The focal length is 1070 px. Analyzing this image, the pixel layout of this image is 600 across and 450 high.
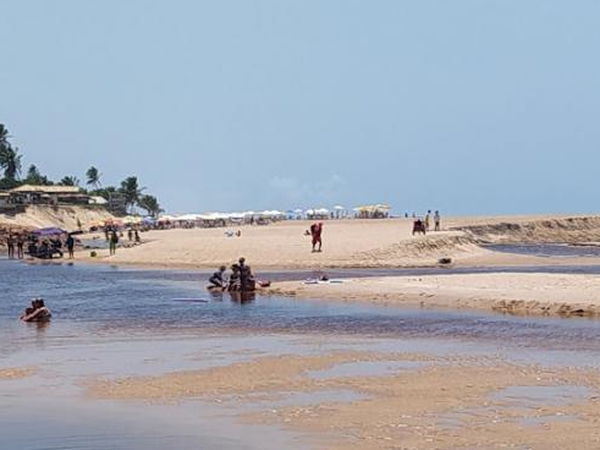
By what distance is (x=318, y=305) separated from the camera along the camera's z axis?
3602 centimetres

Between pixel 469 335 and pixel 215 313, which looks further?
pixel 215 313

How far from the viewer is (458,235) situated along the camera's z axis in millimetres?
69240

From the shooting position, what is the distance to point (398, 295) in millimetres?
37299

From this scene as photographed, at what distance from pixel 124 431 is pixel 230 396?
3.25 metres

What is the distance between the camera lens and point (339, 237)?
246 ft

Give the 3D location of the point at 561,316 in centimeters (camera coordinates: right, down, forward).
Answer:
(744, 261, 3057)

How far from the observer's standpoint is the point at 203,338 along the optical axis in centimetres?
2626

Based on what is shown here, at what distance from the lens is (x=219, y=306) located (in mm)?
36243

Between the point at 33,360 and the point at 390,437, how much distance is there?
441 inches

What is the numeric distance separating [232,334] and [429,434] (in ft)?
46.8

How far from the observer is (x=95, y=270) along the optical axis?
61.8 meters

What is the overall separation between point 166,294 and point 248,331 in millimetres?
15583

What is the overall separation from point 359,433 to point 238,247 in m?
59.8

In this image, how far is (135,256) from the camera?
73.0 m

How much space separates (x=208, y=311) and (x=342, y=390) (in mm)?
17804

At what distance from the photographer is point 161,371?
1993 cm

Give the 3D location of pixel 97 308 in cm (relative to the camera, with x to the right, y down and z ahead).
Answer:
(-692, 287, 3623)

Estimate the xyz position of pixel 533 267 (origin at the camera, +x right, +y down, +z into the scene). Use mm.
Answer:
(12076, 2231, 55781)
